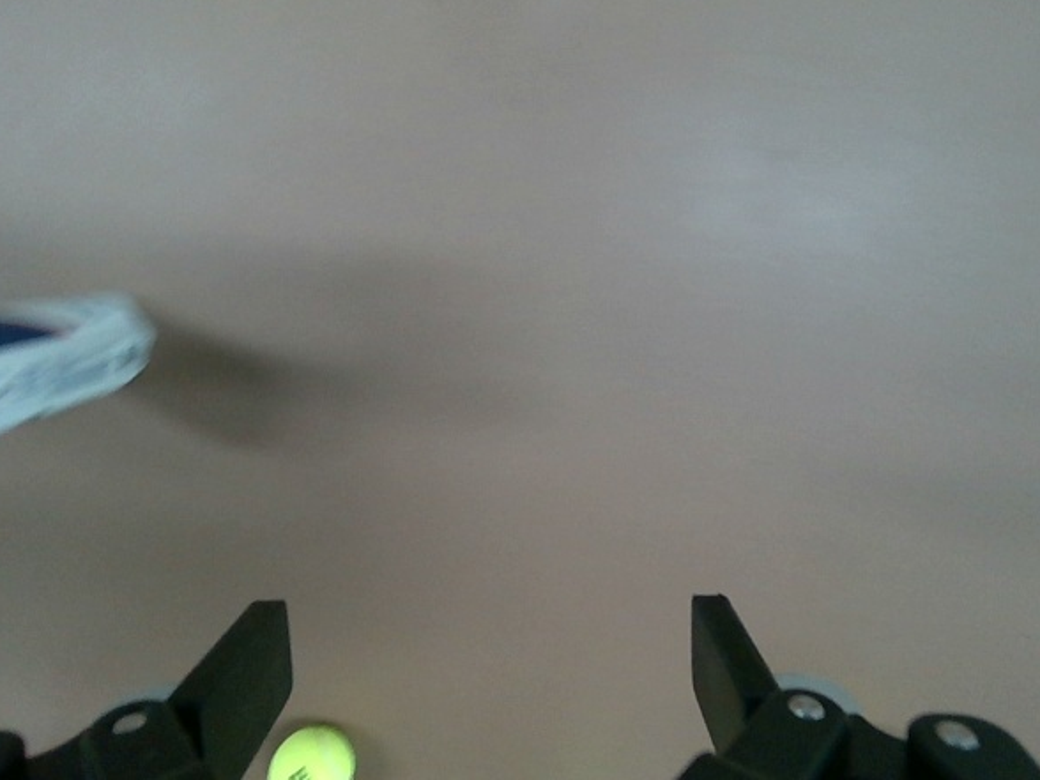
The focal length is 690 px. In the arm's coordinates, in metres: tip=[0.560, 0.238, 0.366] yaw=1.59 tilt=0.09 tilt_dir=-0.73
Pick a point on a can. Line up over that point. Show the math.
Can: pixel (46, 361)
Where the gripper would land: (547, 348)
Offset right in the picture ~ -0.274 m
Offset up in the picture ~ 0.020 m
Picture right, in the arm's axes = (cos(yaw), sin(yaw)) = (cos(1.59), sin(1.59)) = (-0.019, 1.000)
Picture up, in the arm's axes = (-sin(yaw), cos(yaw)) = (-1.000, -0.019)
Move = offset right * picture right + offset up * picture up = -0.274 * (-0.019, 1.000) + 0.020 * (-1.000, -0.019) = (-0.015, -0.274) m
New position = tip + move = (0.560, 0.238) + (-0.015, -0.274) = (0.545, -0.036) m
Distance to move = sqrt((-0.015)**2 + (-0.274)**2) = 0.274 m
Lined up to begin with (within 0.02 m)? 0.274 >= 0.02, so no
